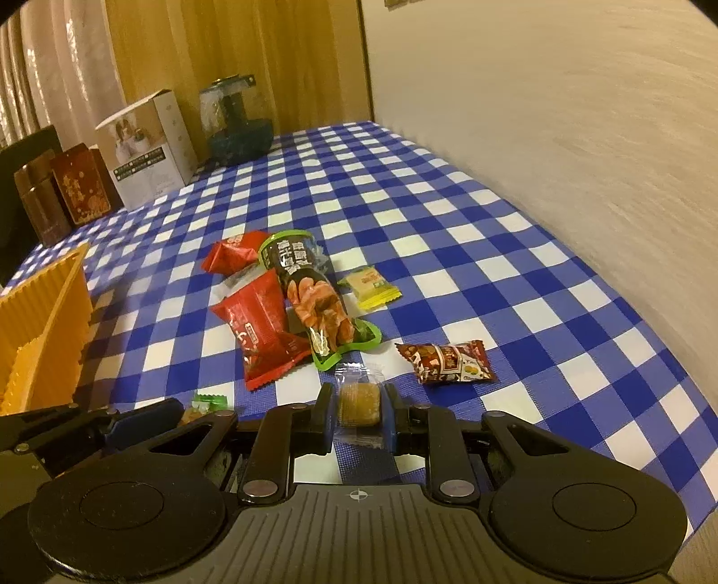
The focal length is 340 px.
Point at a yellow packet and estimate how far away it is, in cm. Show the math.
Pixel: (370, 287)
Endpoints: (356, 300), (383, 277)
Size in the image = √((383 - 356)² + (300 - 277)²) = 35 px
Actual size ≈ 2.6 cm
Distance from the camera = focal length × actual size / size in the image = 340 × 2.6 / 35 = 25.3 cm
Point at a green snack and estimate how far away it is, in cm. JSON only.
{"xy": [208, 402], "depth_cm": 18.6}
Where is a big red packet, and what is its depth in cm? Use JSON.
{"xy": [264, 332], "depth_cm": 19.5}
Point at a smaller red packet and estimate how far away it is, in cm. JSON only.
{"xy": [233, 256], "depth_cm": 27.5}
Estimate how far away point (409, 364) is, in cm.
19.5
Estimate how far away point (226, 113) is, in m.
0.470
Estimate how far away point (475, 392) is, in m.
0.175
